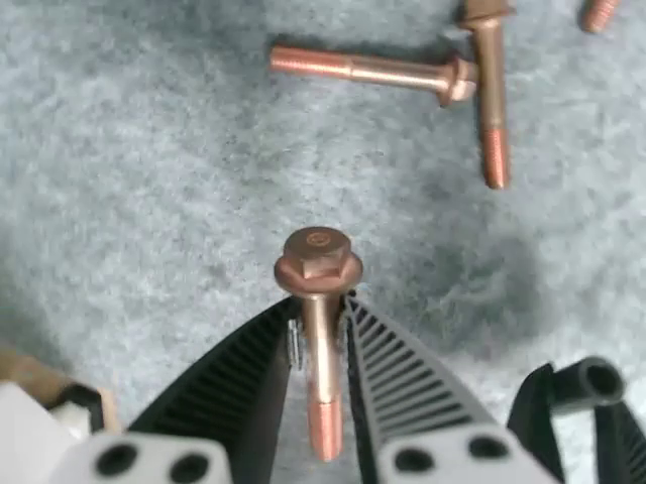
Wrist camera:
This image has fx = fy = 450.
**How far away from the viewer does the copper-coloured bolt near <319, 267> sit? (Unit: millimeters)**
108

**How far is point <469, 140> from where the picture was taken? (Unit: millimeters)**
188

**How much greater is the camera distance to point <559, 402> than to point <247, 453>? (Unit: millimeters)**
96

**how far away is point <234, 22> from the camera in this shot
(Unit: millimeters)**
162

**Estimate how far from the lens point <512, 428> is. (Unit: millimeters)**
176

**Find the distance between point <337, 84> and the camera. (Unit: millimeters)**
174

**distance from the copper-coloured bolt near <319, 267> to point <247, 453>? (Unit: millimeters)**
42

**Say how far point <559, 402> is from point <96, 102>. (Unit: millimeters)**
211

